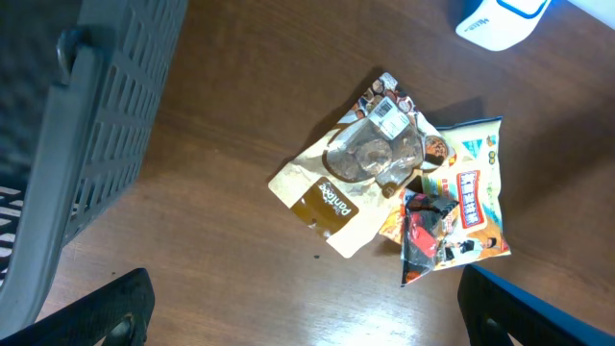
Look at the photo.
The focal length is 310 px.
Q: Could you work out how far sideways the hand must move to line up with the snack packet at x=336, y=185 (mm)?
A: 37 millimetres right.
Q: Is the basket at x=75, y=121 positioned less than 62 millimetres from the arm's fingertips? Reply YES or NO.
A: NO.
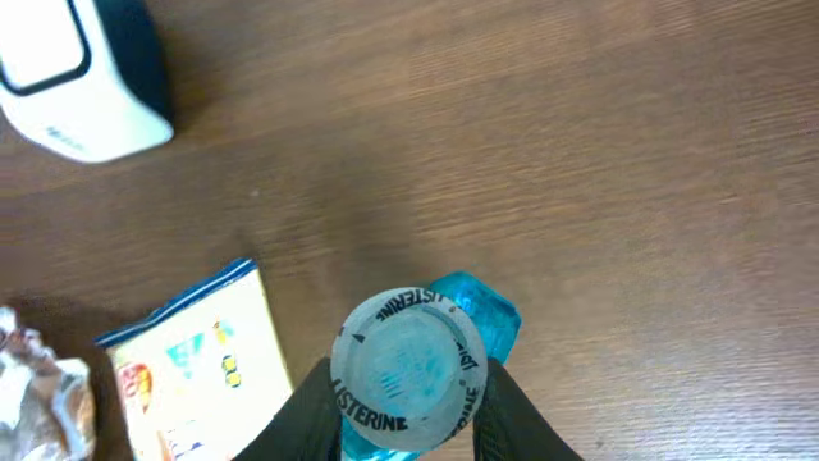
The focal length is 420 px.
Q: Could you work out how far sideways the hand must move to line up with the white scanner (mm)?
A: 206 millimetres left.
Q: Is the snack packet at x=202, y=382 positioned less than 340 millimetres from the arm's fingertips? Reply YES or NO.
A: YES.
